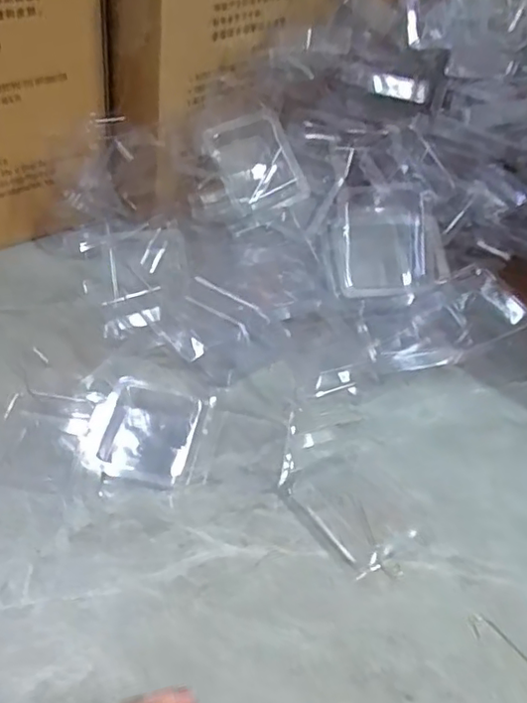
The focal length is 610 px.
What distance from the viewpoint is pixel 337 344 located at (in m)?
0.553

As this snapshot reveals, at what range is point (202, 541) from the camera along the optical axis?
1.266 ft

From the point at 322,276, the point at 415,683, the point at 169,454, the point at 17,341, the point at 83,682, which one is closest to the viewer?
the point at 83,682

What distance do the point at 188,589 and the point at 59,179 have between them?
44.0 cm

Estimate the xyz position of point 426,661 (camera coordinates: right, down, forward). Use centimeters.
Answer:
(8.8, 17.5, 35.5)

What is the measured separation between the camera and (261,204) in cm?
61.0

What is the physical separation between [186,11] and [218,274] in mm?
234

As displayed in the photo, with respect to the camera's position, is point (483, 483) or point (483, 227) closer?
point (483, 483)

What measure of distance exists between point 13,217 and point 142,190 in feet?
0.446

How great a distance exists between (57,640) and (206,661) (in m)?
0.084

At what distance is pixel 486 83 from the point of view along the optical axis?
0.633 meters

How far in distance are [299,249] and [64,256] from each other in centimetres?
24.3

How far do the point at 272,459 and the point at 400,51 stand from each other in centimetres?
44.8

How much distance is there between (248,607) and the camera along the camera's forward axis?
0.357 meters

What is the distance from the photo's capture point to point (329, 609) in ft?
1.204

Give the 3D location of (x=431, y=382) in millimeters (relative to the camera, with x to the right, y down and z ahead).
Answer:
(135, 29, 544)

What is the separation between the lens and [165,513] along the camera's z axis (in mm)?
397

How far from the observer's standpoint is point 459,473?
47.1 cm

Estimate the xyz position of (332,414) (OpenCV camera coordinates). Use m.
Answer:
(0.050, 0.051, 0.491)

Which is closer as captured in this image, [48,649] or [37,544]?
[48,649]

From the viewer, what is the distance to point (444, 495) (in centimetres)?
44.9

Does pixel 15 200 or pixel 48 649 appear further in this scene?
pixel 15 200

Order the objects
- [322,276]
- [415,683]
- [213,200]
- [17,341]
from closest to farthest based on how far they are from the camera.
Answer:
[415,683] < [17,341] < [322,276] < [213,200]
